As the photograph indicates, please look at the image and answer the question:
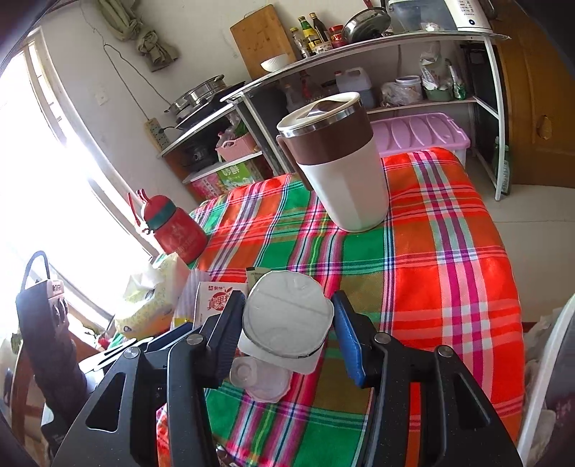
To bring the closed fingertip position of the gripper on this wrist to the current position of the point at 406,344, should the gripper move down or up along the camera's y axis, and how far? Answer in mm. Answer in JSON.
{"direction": "down", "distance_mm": 40}

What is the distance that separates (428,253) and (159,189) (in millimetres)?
1403

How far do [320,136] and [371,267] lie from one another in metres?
0.12

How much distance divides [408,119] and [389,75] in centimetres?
28.3

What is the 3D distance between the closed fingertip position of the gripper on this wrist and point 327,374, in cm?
7.6

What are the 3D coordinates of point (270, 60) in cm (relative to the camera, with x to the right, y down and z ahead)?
(-6.0, -70.3, 64.4)

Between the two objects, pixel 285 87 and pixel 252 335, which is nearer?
pixel 252 335

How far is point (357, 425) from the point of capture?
0.11 meters

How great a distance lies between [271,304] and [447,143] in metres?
0.81

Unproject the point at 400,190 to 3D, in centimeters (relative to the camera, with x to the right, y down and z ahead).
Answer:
(14.2, -6.4, 24.4)

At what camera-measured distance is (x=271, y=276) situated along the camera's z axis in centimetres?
11.9

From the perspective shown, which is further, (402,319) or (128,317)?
(128,317)

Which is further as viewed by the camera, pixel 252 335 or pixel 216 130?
pixel 216 130

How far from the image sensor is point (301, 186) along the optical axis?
1.131ft

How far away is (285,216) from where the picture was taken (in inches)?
12.63

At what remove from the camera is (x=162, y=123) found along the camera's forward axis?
1.13 meters

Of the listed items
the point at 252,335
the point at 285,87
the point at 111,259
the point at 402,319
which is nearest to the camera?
the point at 252,335

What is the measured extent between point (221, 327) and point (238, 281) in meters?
0.19

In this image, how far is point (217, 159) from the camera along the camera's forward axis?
117.7 centimetres

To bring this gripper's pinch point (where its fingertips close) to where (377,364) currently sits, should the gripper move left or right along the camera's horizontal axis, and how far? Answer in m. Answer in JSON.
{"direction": "right", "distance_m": 0.032}

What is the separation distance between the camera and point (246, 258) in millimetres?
294

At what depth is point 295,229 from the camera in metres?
0.29

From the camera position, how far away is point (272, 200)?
365 mm

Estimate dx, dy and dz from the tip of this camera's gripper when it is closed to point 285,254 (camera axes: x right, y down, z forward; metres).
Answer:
(-0.002, -0.021, 0.136)

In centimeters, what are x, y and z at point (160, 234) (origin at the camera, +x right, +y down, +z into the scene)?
(-21.1, -1.2, 33.0)

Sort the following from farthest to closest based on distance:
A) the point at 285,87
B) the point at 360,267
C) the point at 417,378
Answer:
the point at 285,87 → the point at 360,267 → the point at 417,378

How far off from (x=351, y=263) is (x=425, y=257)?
0.239 feet
